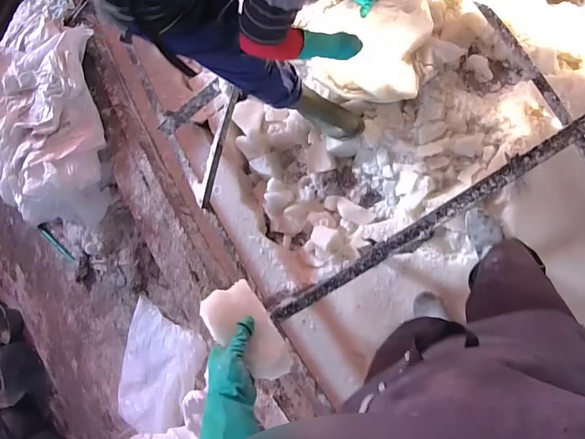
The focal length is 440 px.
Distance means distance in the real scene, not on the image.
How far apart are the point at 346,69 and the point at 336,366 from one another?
0.984 metres

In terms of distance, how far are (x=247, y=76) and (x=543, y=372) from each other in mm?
953

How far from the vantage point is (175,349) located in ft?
6.163

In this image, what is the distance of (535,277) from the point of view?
25.50 inches

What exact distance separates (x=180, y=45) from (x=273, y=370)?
2.296ft

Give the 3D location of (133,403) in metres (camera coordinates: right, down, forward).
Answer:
(-0.886, 0.956, 2.082)

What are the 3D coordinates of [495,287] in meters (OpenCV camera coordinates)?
(0.326, 0.110, 0.648)

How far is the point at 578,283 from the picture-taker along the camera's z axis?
1129mm

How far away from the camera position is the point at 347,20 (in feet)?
3.940

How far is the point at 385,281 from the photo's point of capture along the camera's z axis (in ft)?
4.561

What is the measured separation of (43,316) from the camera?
2.406 meters

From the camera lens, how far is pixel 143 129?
164.8 centimetres

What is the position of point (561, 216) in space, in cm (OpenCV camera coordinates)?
(82.5, -1.5, 116.6)

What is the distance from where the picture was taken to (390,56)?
1.215m

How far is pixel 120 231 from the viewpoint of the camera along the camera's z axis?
6.690 ft

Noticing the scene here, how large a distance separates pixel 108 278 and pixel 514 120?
6.454ft
